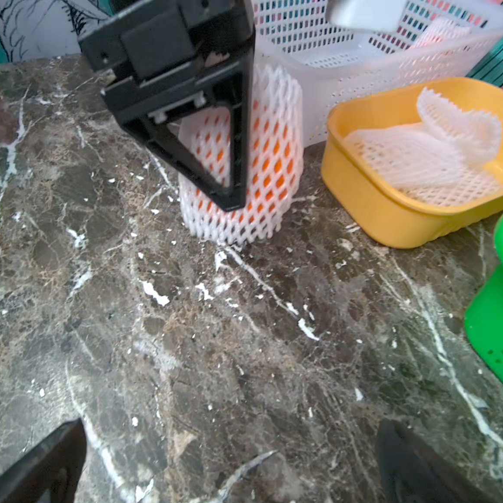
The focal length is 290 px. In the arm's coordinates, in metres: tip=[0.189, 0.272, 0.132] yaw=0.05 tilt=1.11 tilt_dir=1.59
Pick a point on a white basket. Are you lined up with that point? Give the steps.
White basket: pixel (346, 74)
Going straight down, the gripper lands at: (218, 469)
Error right in the picture: about 0.115 m
Error up in the picture: about 0.300 m
Picture right, in the arm's axes = (cos(yaw), sin(yaw)) = (cos(0.05), sin(0.05)) = (0.999, 0.050)
Picture up, in the arm's axes = (-sin(yaw), cos(yaw)) = (-0.050, 0.999)
Move = error right * picture right + error up * picture up = 0.115 * (0.999, 0.050) + 0.300 * (-0.050, 0.999) = (0.100, 0.305) m
Target = tip + move = (0.189, 0.272) + (0.100, 0.305) = (0.289, 0.577) m
Length of the move = sqrt(0.100^2 + 0.305^2) = 0.321 m
Lined up (within 0.02 m)? 0.321 >= 0.02, so no
